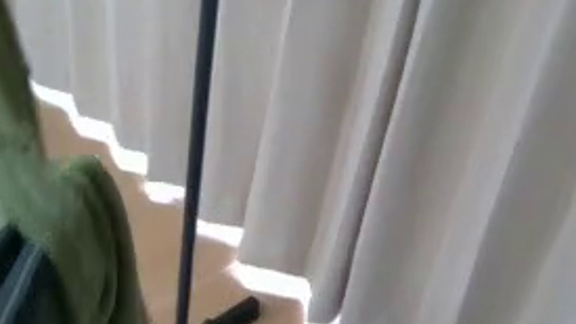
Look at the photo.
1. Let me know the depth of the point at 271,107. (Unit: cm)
I'd say 112.8 centimetres.
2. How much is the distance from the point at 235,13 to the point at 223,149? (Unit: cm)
Estimated: 27.0 centimetres.
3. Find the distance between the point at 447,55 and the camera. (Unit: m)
0.896 metres.
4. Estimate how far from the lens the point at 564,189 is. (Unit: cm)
Around 87.1 centimetres.
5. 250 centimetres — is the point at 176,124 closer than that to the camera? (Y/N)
Y
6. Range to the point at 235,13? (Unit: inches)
Approximately 44.8 inches.
